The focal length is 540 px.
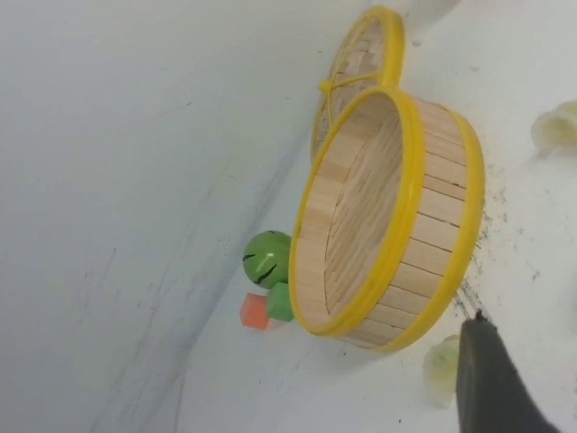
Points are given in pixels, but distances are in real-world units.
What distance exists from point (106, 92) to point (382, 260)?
556 mm

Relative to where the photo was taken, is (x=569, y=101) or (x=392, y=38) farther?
(x=392, y=38)

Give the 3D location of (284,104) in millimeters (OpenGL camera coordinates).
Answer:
(-5, 167, -824)

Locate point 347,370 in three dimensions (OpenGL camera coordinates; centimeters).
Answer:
(5.6, -14.6, -51.2)

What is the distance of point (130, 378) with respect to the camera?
3.645ft

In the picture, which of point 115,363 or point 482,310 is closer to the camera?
point 482,310

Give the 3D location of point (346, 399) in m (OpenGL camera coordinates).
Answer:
(0.053, -0.168, -0.497)

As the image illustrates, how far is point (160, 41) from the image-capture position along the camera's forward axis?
2.453ft

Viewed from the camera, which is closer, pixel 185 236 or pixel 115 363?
pixel 185 236

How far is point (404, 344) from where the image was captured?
1.410 feet

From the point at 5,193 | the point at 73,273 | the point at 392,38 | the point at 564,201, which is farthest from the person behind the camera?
the point at 73,273

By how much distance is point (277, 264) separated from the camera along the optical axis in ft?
2.224

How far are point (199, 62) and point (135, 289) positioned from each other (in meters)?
0.437

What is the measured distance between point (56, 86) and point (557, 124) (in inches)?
26.42

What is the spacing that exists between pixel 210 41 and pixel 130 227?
34.5 cm

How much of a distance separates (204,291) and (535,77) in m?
0.779

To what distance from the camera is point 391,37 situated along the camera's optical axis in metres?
0.591

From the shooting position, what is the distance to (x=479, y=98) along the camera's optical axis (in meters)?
0.435

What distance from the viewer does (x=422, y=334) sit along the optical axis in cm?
41.7

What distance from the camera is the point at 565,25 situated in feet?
1.178

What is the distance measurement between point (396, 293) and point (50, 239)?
69.9 centimetres

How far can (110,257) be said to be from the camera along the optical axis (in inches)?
37.44

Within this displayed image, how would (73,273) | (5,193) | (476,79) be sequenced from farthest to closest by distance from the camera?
1. (73,273)
2. (5,193)
3. (476,79)
